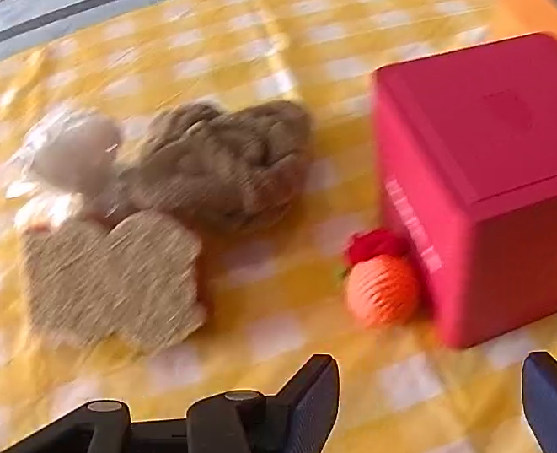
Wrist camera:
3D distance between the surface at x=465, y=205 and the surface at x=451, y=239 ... 0.025 meters
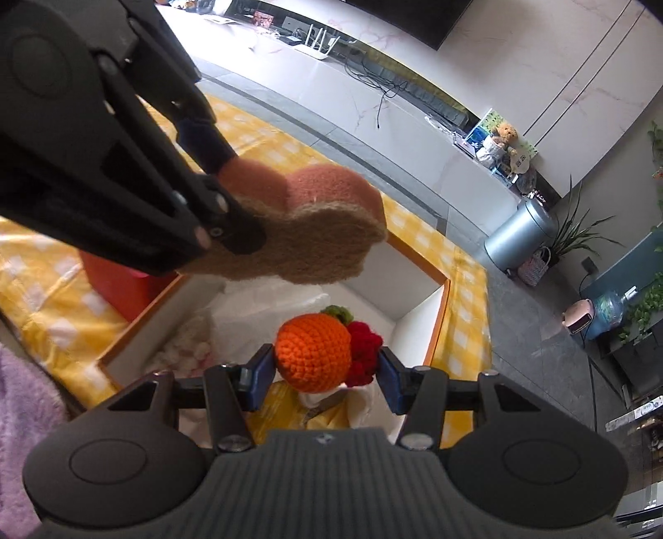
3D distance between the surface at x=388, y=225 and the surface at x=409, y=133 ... 1.221 meters
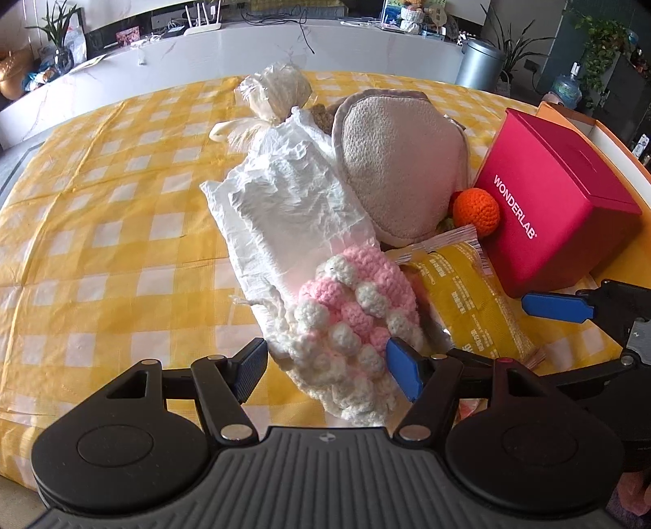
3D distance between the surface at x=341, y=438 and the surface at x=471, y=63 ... 1.911 meters
